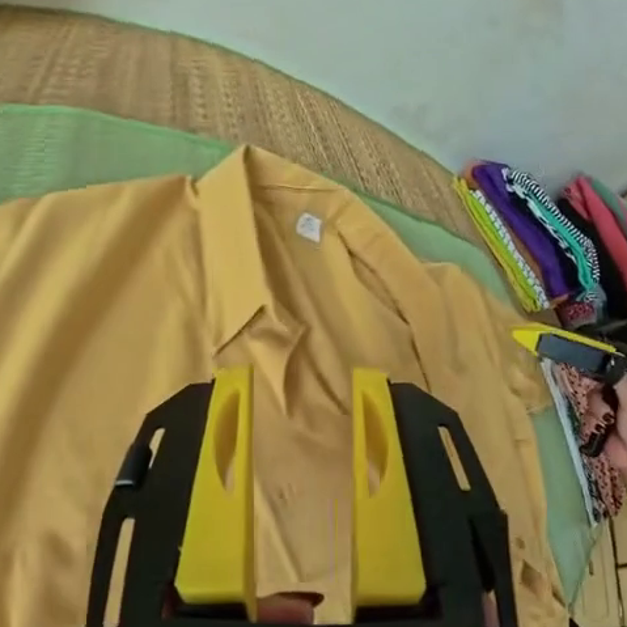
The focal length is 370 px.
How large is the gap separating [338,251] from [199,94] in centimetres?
22.6

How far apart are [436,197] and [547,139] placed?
0.40 meters

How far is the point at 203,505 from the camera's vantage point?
0.225 ft

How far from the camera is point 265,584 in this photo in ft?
0.52

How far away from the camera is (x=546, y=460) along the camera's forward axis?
0.43m

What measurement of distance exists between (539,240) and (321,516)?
67.2cm

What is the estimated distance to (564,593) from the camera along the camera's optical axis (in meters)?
0.32

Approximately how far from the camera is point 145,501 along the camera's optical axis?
0.07m

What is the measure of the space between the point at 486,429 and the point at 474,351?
4.08 inches

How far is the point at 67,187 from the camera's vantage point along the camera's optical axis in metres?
0.21

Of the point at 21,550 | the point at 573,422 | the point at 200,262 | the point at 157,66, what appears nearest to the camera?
the point at 21,550

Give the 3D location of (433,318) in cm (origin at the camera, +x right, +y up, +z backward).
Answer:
(12.6, -0.3, -37.6)

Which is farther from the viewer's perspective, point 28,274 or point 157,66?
point 157,66

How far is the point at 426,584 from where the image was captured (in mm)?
55

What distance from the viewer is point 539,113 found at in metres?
0.64

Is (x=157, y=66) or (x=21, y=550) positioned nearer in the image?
(x=21, y=550)

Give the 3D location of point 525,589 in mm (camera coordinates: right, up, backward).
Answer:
(208, -249, -249)

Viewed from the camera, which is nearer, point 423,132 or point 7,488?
point 7,488

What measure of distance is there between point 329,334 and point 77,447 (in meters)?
0.18

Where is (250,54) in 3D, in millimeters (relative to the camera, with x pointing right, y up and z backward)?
(-82, 369, -453)

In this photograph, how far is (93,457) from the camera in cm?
14.5

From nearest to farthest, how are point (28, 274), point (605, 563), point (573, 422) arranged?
point (28, 274) → point (573, 422) → point (605, 563)

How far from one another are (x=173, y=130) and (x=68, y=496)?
29.3 cm
